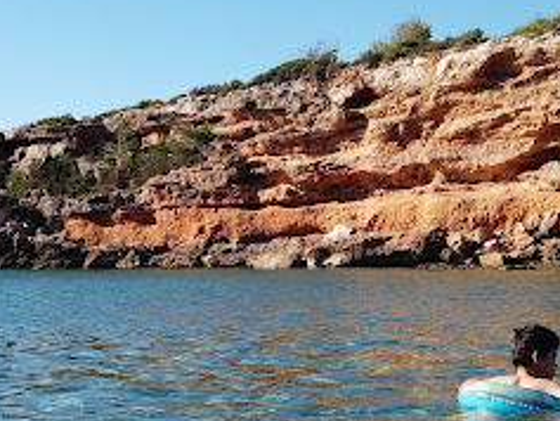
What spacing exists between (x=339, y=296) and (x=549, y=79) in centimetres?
2589

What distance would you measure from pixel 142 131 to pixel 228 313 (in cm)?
4828

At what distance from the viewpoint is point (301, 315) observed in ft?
64.8

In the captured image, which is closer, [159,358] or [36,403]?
[36,403]

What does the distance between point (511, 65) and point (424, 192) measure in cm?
738

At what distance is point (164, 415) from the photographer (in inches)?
341

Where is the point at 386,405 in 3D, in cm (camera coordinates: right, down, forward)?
(98, 182, 902)

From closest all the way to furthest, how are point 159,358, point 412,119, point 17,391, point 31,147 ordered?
point 17,391 → point 159,358 → point 412,119 → point 31,147

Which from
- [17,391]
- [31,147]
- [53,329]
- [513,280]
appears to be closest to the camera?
[17,391]

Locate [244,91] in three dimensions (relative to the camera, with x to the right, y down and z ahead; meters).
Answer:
(-2.33, -7.53, 62.05)

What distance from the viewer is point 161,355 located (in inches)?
524

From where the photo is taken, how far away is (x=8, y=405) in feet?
30.4

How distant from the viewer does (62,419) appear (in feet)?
27.8

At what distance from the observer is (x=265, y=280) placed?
3523cm

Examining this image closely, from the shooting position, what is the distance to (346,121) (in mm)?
54126

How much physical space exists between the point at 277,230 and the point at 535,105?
1436cm

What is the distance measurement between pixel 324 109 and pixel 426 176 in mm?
8266

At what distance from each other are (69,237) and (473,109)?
25.4 metres

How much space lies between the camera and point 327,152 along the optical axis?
54683 millimetres

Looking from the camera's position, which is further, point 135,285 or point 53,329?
point 135,285

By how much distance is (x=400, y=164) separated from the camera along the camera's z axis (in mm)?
50250

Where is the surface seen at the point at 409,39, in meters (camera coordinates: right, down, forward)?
(7.84, -10.41, 60.90)

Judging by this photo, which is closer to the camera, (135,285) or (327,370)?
(327,370)
